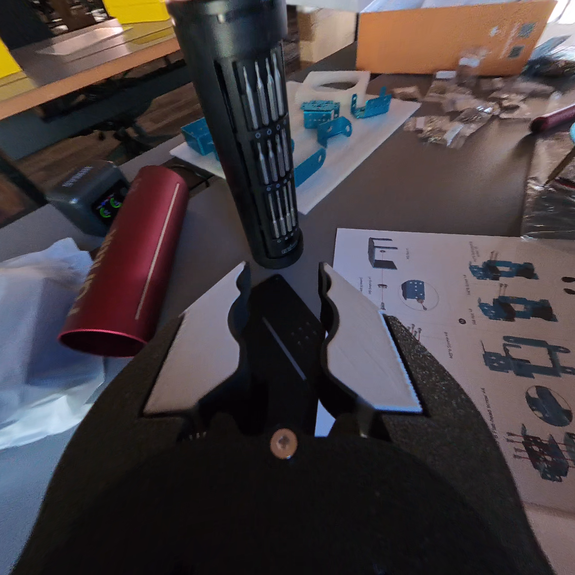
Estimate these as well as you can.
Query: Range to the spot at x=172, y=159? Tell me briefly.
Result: Somewhere near 0.389 meters.
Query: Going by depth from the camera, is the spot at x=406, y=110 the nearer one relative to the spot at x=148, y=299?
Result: No
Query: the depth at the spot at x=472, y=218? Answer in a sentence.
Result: It's roughly 0.254 meters from the lens.
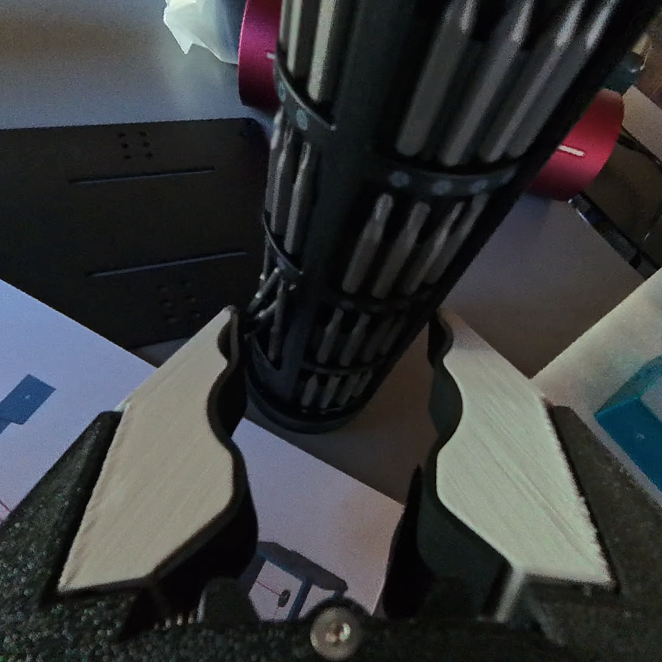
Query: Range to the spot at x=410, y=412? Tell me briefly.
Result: Somewhere near 0.187 meters.
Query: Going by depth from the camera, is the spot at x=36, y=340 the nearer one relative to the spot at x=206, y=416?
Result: No
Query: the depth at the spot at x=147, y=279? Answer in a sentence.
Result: It's roughly 0.194 meters from the lens.
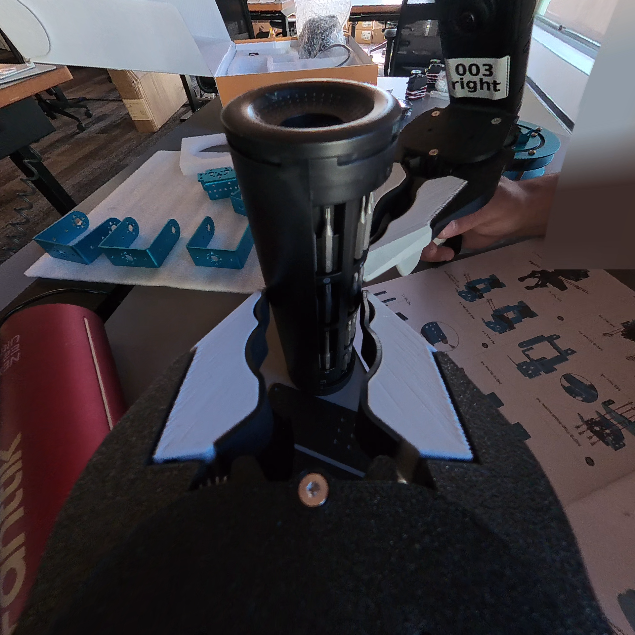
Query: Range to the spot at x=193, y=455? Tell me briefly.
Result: Somewhere near 0.061 meters.
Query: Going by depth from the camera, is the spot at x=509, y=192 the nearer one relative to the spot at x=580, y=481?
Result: No
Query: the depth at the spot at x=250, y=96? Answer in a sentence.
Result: It's roughly 0.086 meters from the lens.
